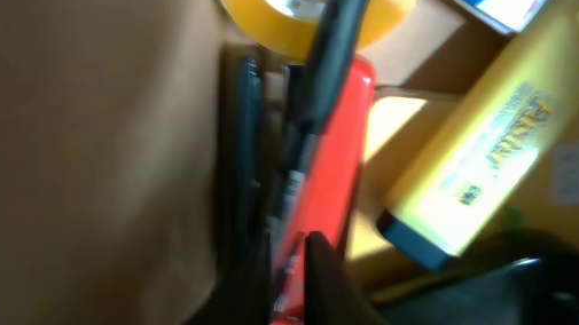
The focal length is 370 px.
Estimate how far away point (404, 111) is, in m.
0.11
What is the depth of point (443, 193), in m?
0.10
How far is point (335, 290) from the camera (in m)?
0.06
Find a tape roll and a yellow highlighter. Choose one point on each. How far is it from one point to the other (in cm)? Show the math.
Tape roll: pixel (275, 15), depth ~ 10.2 cm
Yellow highlighter: pixel (555, 65), depth ~ 9.2 cm
Gap in the image plane ~ 7.2 cm
Depth gap = 10.2 - 9.2 = 1.0 cm
Distance = sqrt(gap in the image plane**2 + depth gap**2) = sqrt(7.2**2 + 1.0**2) = 7.3 cm
